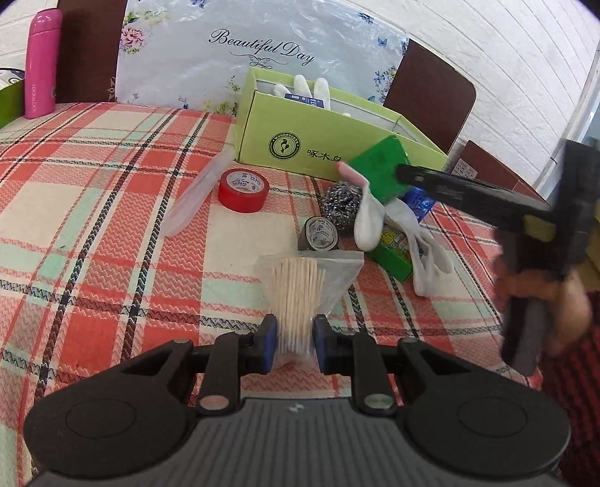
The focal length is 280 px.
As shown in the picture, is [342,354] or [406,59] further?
[406,59]

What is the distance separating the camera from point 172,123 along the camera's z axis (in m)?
0.334

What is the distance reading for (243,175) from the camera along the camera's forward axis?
0.258 metres

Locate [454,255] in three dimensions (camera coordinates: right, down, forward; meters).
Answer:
(0.214, 0.002, 0.332)

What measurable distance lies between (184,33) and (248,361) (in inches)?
18.60

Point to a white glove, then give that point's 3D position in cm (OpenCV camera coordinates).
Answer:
(378, 221), at (7.2, -2.8, 23.5)

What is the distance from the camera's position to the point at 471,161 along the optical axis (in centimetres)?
53.2

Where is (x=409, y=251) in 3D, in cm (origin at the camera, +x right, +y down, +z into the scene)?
(10.5, -0.2, 24.3)

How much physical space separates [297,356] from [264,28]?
457 mm

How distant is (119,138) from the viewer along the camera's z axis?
27.0 cm

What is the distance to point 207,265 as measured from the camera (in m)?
0.192

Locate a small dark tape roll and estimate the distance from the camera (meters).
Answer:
[318, 234], 0.226 meters

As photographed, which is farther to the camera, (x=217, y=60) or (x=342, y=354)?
(x=217, y=60)

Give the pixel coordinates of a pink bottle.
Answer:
(39, 63)

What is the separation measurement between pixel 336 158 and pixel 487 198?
0.207m

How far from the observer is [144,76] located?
0.347 m

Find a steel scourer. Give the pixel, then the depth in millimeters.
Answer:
(341, 202), 258 millimeters

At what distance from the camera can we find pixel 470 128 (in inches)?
20.88

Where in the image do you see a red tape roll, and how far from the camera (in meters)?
(244,184), 0.246 meters

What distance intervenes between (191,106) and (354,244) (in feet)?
1.219

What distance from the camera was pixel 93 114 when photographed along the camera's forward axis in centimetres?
30.0

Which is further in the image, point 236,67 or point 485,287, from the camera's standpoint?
point 236,67

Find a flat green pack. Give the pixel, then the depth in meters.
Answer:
(392, 250), 0.243 meters
